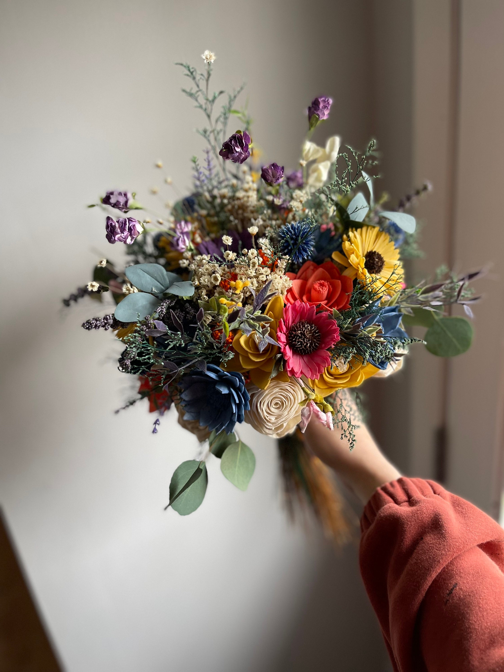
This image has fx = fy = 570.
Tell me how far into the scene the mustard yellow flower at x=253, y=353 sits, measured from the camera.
49.2 centimeters

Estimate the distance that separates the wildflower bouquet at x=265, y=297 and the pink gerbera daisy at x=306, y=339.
5.1 centimeters

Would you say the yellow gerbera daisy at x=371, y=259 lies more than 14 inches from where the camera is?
yep

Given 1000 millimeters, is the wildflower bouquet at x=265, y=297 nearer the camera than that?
yep

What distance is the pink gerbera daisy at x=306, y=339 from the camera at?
48.8 centimeters

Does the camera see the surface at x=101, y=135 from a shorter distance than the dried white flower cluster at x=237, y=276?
nope

